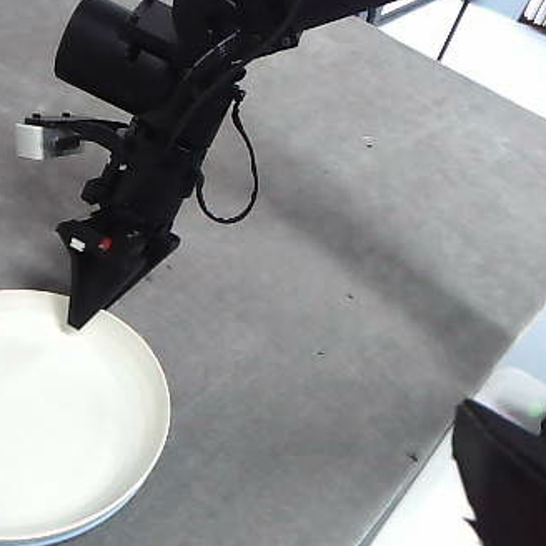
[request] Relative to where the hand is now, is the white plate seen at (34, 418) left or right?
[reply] left
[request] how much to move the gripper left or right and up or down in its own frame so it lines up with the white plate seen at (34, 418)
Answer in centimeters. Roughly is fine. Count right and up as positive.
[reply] -10, -22
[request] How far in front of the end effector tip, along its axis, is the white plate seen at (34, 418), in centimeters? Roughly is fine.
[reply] 34
